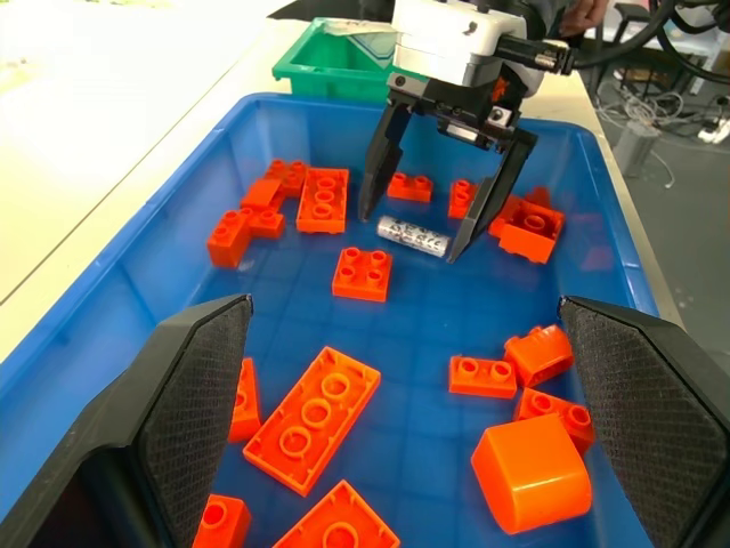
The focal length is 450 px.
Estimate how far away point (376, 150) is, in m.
0.267
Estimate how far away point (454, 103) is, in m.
0.228
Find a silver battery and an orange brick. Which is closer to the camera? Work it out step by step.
Silver battery: pixel (404, 233), depth ≈ 27.6 cm
Orange brick: pixel (294, 444), depth ≈ 18.6 cm
Depths: 18.6 < 27.6
Closer: orange brick
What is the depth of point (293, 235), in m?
0.290
